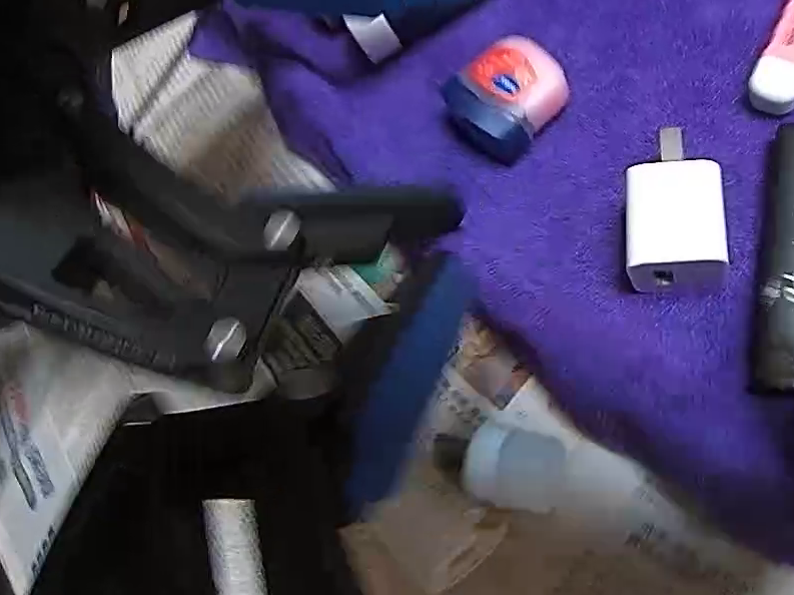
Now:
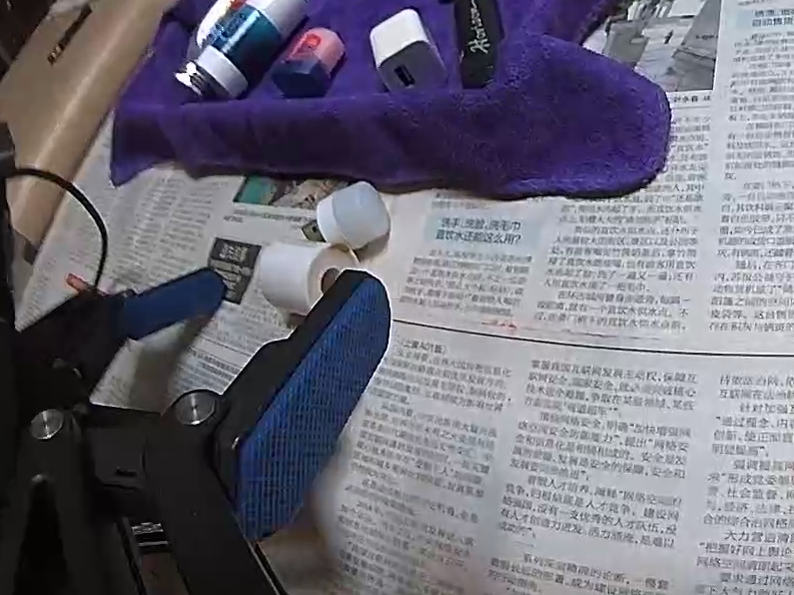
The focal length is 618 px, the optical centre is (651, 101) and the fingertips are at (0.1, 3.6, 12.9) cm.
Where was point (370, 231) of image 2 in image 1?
[535, 504]
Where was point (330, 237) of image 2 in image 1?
[479, 492]
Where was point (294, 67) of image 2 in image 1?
[486, 116]
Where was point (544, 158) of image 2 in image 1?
out of view
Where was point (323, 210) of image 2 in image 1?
[485, 447]
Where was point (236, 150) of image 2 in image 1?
[356, 192]
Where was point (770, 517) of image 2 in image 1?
out of view
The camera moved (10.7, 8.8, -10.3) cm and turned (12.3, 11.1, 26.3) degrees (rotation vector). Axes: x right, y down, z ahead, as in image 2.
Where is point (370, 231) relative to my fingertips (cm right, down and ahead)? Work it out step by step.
Match in image 1: (535, 504)
Lens distortion: too large to triangulate
Depth ~ 20.4 cm
Right of the camera ~ -10.2 cm
Down from the camera ~ 4.7 cm
From the fingertips = (right, down, depth) - fingertips = (-10.2, 4.7, 20.4) - (0.1, 3.6, 12.9) = (-10.3, 1.1, 7.5) cm
Between the fingers? no
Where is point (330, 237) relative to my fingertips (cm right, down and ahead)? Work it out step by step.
Match in image 1: (479, 492)
Lens distortion: too large to triangulate
Depth ~ 19.7 cm
Right of the camera ~ -11.5 cm
Down from the camera ~ 4.9 cm
From the fingertips = (right, down, depth) - fingertips = (-11.5, 4.9, 19.7) - (0.1, 3.6, 12.9) = (-11.6, 1.3, 6.8) cm
Between the fingers? no
